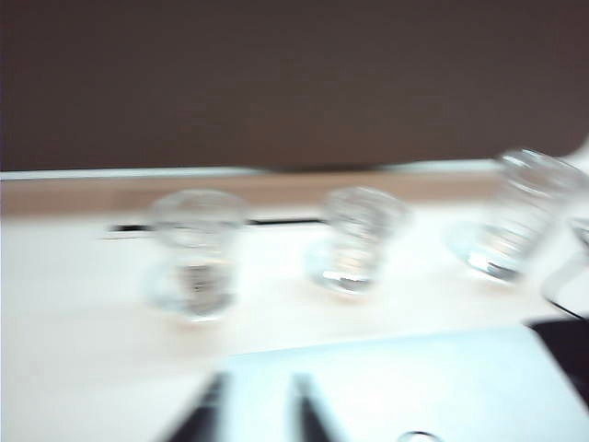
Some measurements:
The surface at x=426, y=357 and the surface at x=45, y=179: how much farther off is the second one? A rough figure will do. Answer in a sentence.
Depth difference is 27 centimeters.

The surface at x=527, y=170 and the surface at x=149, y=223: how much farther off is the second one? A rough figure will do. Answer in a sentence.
Depth difference is 13 centimeters.

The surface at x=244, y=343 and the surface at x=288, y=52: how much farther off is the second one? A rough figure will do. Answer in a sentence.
Depth difference is 12 centimeters.

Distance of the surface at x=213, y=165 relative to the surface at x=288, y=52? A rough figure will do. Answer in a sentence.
It comes to 21 centimeters.

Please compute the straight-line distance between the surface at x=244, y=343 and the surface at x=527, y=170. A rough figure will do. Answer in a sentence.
My estimate is 37 centimeters.

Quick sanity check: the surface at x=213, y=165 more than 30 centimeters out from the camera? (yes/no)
yes

